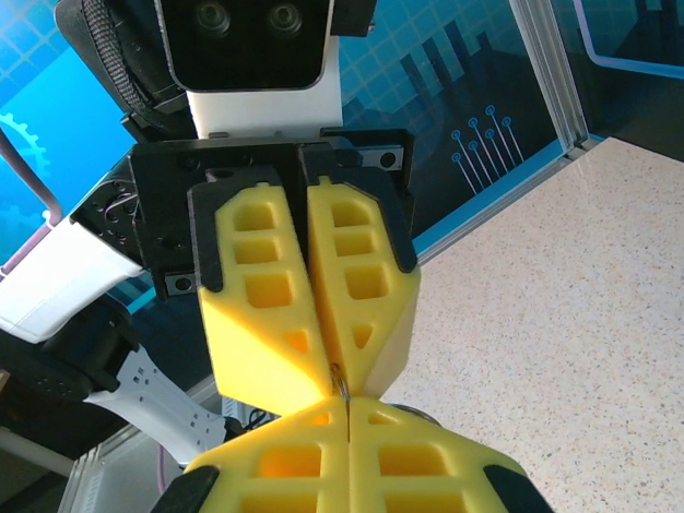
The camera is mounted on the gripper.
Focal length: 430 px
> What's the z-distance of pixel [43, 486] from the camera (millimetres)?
Around 2223 millimeters.
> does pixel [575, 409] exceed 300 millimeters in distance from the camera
Yes.
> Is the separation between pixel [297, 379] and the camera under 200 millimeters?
Yes.
